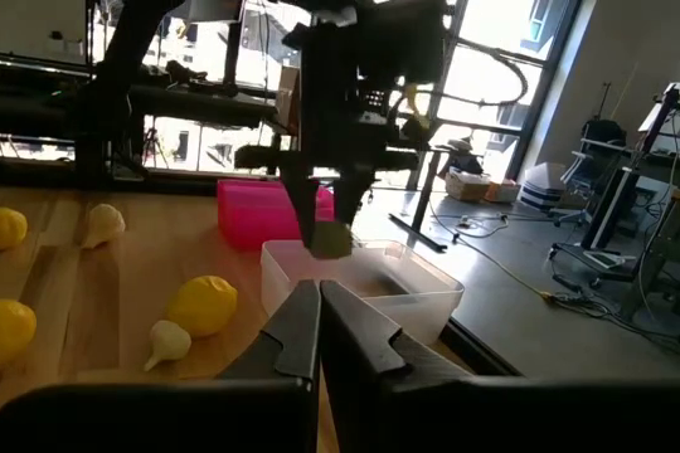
Operator: In the camera frame, which vertical direction should the end effector take to move away from the garlic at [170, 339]: up or down?
Robot: Up
Operator: Judging by the image, which way, down or up, should the garlic go to reach the pink bin at [257, 219]?
Robot: Up
Operator: If the pink bin at [257, 219] stays put, does the garlic need a nudge closer to the camera or farther from the camera to meet it?
Robot: Farther
Operator: Which direction should the gripper move sideways to give the pink bin at [257, 219] a wide berth?
Robot: Right
Operator: Do the jaws appear to the right of the garlic? Return a boolean.
Robot: True
